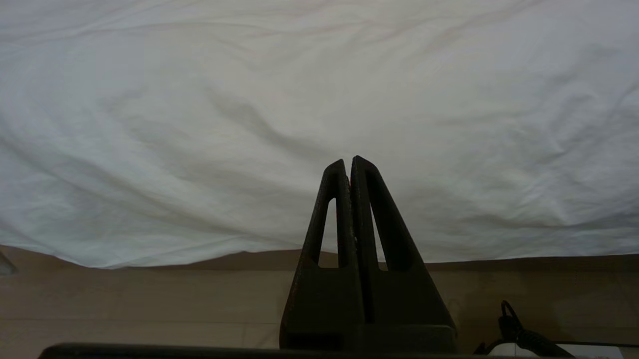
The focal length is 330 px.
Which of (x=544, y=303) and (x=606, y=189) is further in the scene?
(x=544, y=303)

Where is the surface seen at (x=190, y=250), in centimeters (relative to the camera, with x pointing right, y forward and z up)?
(-17.1, 42.6, -8.6)

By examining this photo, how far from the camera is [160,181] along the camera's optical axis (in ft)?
1.13

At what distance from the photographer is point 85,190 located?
0.35 metres

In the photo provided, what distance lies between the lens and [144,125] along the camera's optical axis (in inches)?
13.25

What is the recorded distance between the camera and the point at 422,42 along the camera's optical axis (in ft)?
1.08

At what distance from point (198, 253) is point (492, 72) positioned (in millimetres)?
399

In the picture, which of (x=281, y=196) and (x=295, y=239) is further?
(x=295, y=239)

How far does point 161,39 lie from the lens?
35.8cm

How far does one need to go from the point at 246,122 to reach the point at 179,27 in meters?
0.15

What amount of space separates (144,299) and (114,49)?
63.7 cm

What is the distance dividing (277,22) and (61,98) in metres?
0.25

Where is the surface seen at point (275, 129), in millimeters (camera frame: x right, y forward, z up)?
(-45, 323, 54)

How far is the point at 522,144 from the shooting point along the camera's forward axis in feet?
1.04

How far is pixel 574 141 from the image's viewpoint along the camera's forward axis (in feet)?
1.05

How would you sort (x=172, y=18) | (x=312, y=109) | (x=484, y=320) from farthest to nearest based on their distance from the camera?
(x=484, y=320)
(x=172, y=18)
(x=312, y=109)

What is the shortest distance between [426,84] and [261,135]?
16.8 cm

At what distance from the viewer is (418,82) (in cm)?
31.1

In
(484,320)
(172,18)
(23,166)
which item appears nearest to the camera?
(23,166)

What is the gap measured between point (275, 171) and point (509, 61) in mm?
249

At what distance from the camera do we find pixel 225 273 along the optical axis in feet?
2.66

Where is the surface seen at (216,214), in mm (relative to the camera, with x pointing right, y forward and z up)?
(-114, 357, -32)

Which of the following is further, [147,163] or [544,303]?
[544,303]
